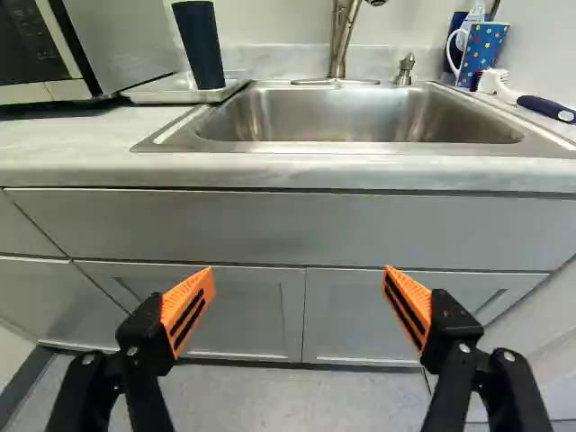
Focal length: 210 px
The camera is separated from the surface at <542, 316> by 40.4 cm.
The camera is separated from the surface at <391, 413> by 73.0 cm.
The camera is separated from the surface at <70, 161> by 27.3 cm.
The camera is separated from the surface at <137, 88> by 46.1 cm.
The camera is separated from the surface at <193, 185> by 27.8 cm.
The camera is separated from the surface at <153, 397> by 8.6 cm.
